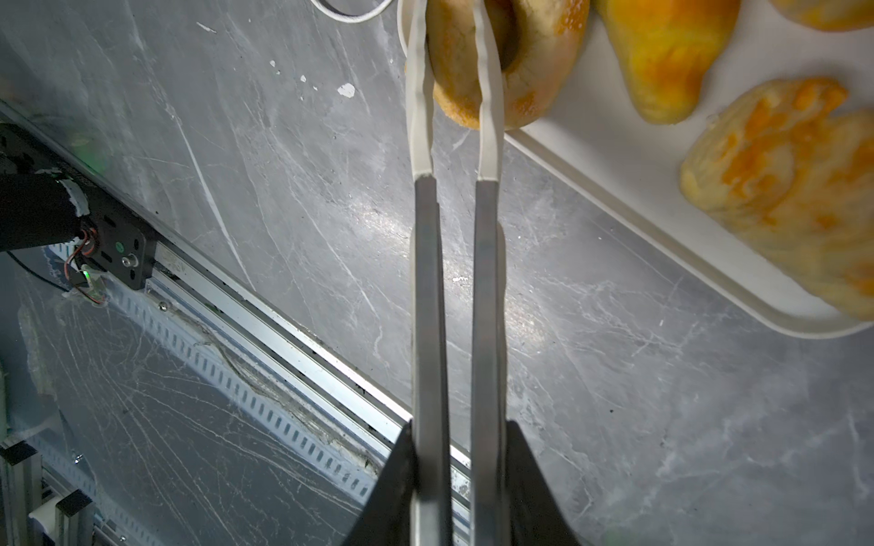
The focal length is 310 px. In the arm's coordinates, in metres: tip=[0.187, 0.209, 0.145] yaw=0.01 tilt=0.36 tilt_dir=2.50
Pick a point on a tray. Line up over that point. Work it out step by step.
Tray: pixel (617, 158)
Spot straight below the gripper: (508, 291)
Gap right in the picture ≈ 0.060 m
Gap up in the picture ≈ 0.083 m
Picture right, in the arm's axes = (cos(yaw), sin(yaw)) = (cos(0.01), sin(0.01)) = (1.000, 0.010)
Picture up, in the arm's axes = (-sin(yaw), cos(yaw)) = (-0.010, 1.000)
Move = gap right · picture right + gap up · picture up = 0.060 · (1.000, 0.010) + 0.083 · (-0.010, 1.000) = (0.059, 0.084) m
New position = tip + move = (0.187, 0.209) + (0.059, 0.084) = (0.246, 0.293) m
Distance to move = √(0.059² + 0.084²) = 0.103 m
Lined up before the move (within 0.02 m)? 0.103 ≥ 0.02, so no
